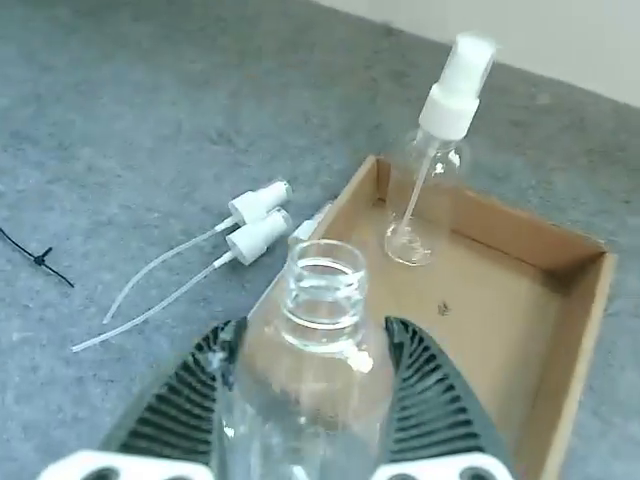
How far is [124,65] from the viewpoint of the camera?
411 millimetres

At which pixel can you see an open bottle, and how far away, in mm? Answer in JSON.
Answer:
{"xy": [322, 285], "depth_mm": 104}

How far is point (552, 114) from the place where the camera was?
36.8cm

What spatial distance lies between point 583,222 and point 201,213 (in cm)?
26.6

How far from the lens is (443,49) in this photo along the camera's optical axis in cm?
41.6

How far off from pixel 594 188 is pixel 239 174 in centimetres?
26.0

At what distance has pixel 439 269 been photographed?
0.291m

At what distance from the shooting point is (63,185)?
1.104ft

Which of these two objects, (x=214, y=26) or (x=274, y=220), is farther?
(x=214, y=26)

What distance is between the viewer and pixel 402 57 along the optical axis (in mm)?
411

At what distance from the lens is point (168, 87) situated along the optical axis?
394mm

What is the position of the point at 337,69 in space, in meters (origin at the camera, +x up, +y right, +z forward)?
(0.153, 0.005, 0.403)

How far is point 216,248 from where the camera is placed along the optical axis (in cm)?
30.4

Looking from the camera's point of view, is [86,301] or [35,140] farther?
[35,140]

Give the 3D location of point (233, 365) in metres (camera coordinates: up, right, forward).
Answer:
(-0.029, -0.023, 0.106)

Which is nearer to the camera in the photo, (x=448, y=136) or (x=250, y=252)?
(x=448, y=136)

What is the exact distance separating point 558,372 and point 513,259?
81 mm

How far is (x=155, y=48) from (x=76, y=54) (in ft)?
0.241
